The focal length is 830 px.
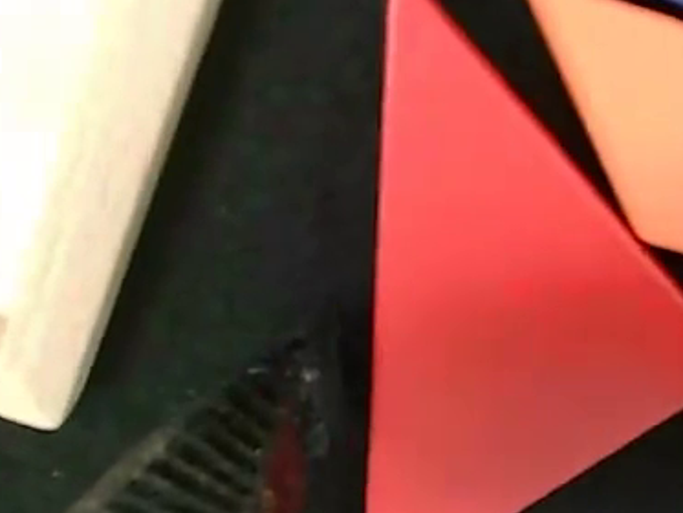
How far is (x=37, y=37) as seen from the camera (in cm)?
10.1

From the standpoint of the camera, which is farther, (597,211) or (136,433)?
(136,433)

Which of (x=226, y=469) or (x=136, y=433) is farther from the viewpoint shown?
(x=136, y=433)

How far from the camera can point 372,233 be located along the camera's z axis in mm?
111

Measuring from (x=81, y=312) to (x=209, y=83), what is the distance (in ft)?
0.117

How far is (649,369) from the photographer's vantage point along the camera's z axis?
0.109m

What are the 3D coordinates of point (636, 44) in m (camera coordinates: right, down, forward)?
(0.032, -0.023, 0.087)

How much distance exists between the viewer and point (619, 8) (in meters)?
0.086

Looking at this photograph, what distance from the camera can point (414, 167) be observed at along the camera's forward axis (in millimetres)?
97

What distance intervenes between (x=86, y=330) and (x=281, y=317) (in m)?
0.026

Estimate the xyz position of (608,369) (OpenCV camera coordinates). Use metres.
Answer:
(0.036, 0.015, 0.109)

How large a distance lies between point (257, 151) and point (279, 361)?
2.8 cm

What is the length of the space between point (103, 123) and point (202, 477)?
4.3cm

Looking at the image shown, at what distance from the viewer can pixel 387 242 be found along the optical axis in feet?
0.334

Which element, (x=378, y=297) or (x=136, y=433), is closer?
(x=378, y=297)

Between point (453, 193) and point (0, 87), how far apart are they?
0.184 feet

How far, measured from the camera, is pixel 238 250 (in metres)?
0.113

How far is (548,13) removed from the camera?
8.7 cm

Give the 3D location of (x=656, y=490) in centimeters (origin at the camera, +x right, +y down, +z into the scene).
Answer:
(4.9, 3.7, 12.8)

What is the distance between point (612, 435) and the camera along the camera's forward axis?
0.114 m

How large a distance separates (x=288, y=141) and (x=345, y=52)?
14 mm
